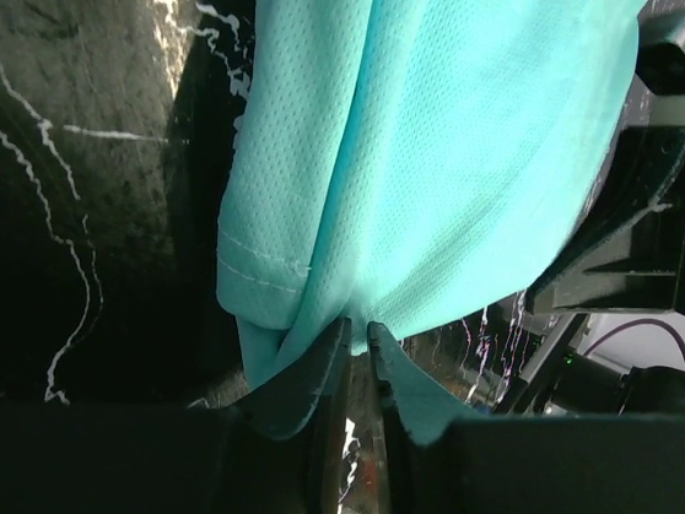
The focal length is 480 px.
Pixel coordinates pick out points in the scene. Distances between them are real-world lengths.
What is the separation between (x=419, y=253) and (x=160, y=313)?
0.274 ft

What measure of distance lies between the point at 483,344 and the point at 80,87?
0.266 meters

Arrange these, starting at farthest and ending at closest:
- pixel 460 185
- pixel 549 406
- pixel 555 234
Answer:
pixel 549 406 → pixel 555 234 → pixel 460 185

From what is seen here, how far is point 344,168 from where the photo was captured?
0.111 meters

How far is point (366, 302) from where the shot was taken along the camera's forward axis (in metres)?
0.142

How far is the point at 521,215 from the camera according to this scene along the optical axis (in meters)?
0.195

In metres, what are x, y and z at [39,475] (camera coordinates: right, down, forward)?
(-0.021, 0.015, 0.033)

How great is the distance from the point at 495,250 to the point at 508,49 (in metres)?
0.073

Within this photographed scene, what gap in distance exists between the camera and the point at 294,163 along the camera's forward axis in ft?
0.336

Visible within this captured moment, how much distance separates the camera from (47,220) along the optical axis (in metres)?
0.079

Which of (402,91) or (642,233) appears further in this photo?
(642,233)

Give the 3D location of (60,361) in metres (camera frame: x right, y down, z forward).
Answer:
(-0.052, 0.019, 0.089)

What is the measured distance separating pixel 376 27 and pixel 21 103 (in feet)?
0.222

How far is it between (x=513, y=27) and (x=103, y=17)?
12.1 cm

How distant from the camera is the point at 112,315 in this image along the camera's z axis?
0.308 ft

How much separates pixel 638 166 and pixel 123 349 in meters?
0.279

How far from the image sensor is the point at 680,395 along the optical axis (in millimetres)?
430

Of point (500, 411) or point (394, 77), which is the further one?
point (500, 411)

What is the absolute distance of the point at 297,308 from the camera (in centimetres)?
11.8

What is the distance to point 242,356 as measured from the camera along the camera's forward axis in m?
0.122

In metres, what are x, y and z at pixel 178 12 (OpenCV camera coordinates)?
(-0.028, -0.042, 0.084)

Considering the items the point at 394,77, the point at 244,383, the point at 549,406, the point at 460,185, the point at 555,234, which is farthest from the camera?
the point at 549,406

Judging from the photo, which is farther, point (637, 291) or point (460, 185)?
point (637, 291)
